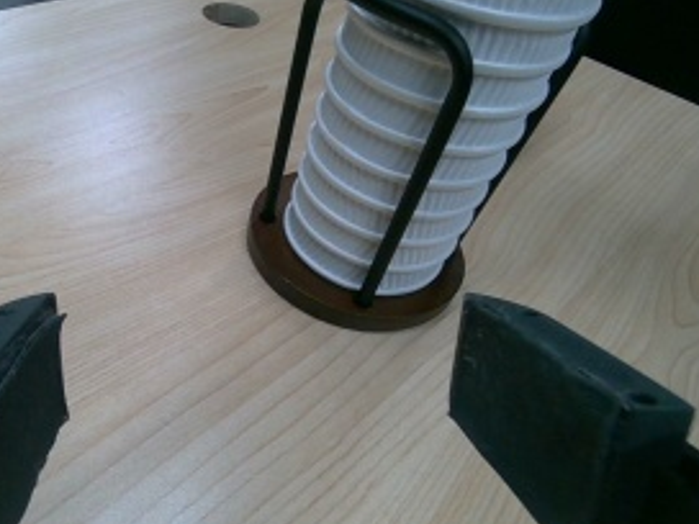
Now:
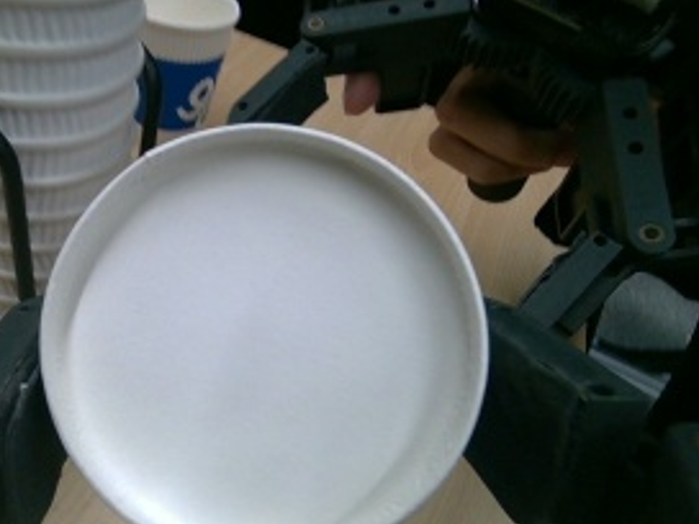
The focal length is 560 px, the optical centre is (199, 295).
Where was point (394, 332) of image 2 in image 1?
out of view
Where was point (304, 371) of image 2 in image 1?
out of view
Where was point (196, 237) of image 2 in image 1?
out of view
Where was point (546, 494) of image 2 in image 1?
on the gripper
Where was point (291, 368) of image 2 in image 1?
out of view
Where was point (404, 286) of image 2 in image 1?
out of view
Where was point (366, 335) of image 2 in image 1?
out of view
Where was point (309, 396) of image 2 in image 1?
out of view
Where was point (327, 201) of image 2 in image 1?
out of view
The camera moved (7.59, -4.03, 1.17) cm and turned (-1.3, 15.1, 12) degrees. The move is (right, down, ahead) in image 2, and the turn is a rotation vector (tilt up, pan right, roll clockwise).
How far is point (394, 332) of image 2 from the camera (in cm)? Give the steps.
Match in image 1: out of view, so can't triangulate
Depth by eye ≈ 7.3 cm
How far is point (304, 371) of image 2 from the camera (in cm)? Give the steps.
Match in image 1: out of view, so can't triangulate
Depth by eye ≈ 7.4 cm
